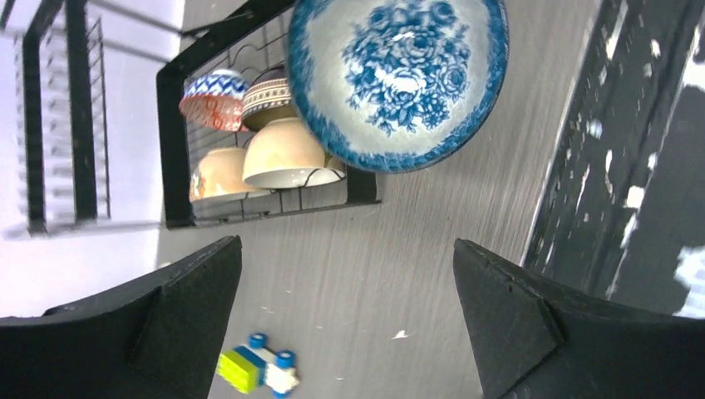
[request] Are the gripper fingertips closer than 30 cm to the blue-patterned white bowl at (397, 61)? Return a boolean.
[reply] true
[request] How far apart are the jaw tips and the toy brick car at (250, 367)?
[reply] Approximately 43.2 cm.
